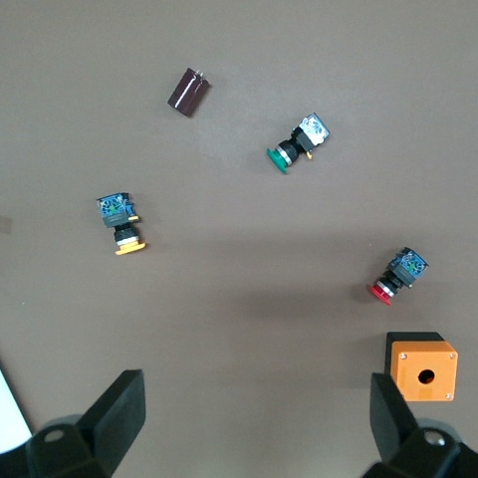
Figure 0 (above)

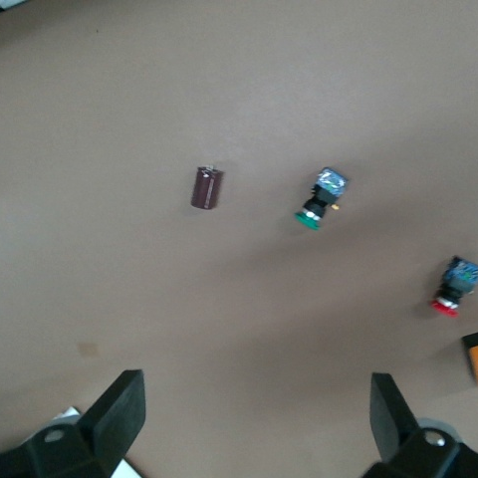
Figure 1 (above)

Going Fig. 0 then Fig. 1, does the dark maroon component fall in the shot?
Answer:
yes
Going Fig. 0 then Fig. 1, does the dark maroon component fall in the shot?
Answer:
yes
